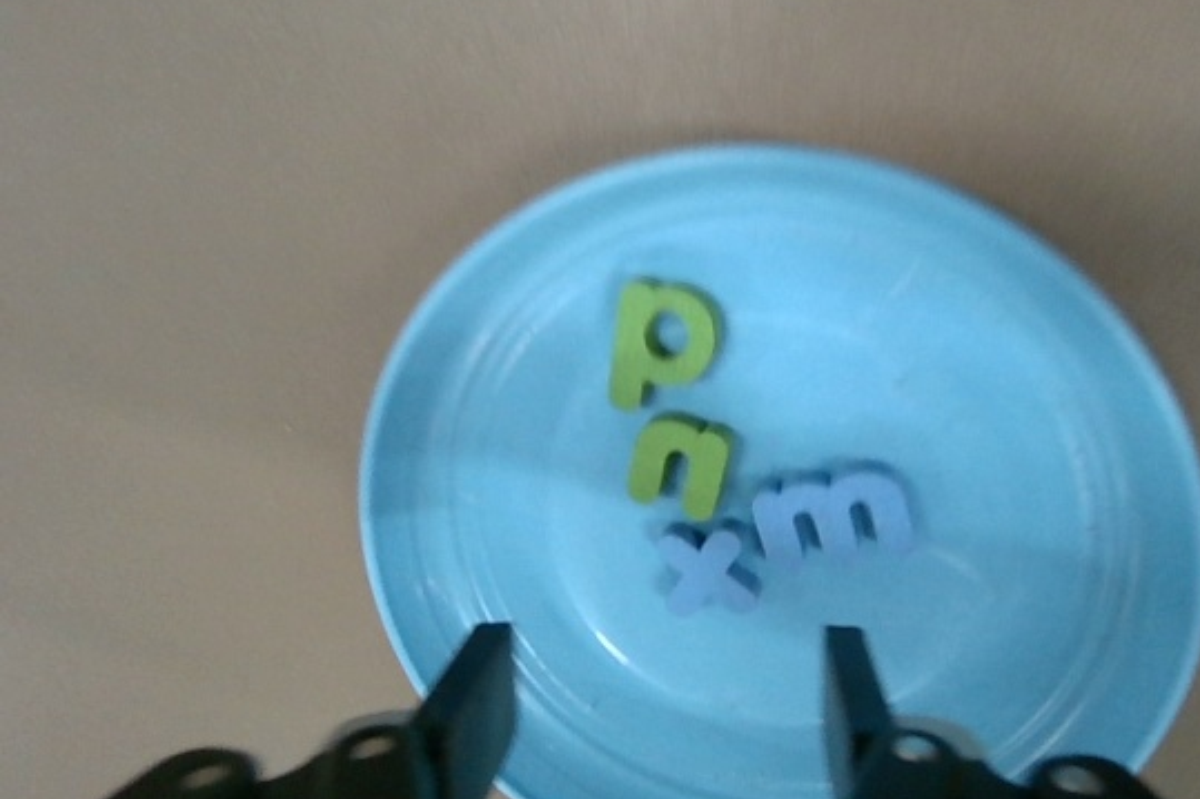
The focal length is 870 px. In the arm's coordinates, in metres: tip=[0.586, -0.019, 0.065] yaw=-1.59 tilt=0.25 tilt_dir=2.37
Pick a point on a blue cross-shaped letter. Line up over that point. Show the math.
Blue cross-shaped letter: pixel (709, 575)
Spot straight below the gripper: (719, 552)
Offset right in the image ≈ -0.003 m
Offset up in the image ≈ -0.006 m
Image right, in the arm's axes = (cos(yaw), sin(yaw)) = (cos(-1.59), sin(-1.59)) = (-0.019, -1.000)
Image up, in the arm's axes = (-sin(yaw), cos(yaw)) = (1.000, -0.019)
Move = offset right × image right + offset up × image up = -0.003 × (-0.019, -1.000) + (-0.006) × (1.000, -0.019) = (-0.006, 0.003) m
Target = tip + move = (0.586, -0.019) + (-0.006, 0.003) = (0.580, -0.016) m
Distance to move = √((-0.006)² + 0.003²) = 0.007 m
Already lined up (within 0.02 m)? 0.007 < 0.02, so yes
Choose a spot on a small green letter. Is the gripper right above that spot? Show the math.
Small green letter: pixel (646, 361)
Spot straight below the gripper: (719, 552)
Offset right in the image ≈ -0.016 m
Offset up in the image ≈ 0.051 m
Image right, in the arm's axes = (cos(yaw), sin(yaw)) = (cos(-1.59), sin(-1.59)) = (-0.019, -1.000)
Image up, in the arm's axes = (-sin(yaw), cos(yaw)) = (1.000, -0.019)
Move = offset right × image right + offset up × image up = -0.016 × (-0.019, -1.000) + 0.051 × (1.000, -0.019) = (0.051, 0.015) m
Target = tip + move = (0.586, -0.019) + (0.051, 0.015) = (0.637, -0.004) m
Distance to move = √(0.051² + 0.015²) = 0.053 m
Lined up (within 0.02 m)? 0.053 ≥ 0.02, so no
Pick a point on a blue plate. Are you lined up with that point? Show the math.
Blue plate: pixel (907, 334)
Spot straight below the gripper: (719, 552)
Offset right in the image ≈ 0.045 m
Offset up in the image ≈ 0.058 m
Image right, in the arm's axes = (cos(yaw), sin(yaw)) = (cos(-1.59), sin(-1.59)) = (-0.019, -1.000)
Image up, in the arm's axes = (-sin(yaw), cos(yaw)) = (1.000, -0.019)
Move = offset right × image right + offset up × image up = 0.045 × (-0.019, -1.000) + 0.058 × (1.000, -0.019) = (0.057, -0.046) m
Target = tip + move = (0.586, -0.019) + (0.057, -0.046) = (0.643, -0.065) m
Distance to move = √(0.057² + (-0.046)²) = 0.073 m
Lined up (within 0.02 m)? 0.073 ≥ 0.02, so no
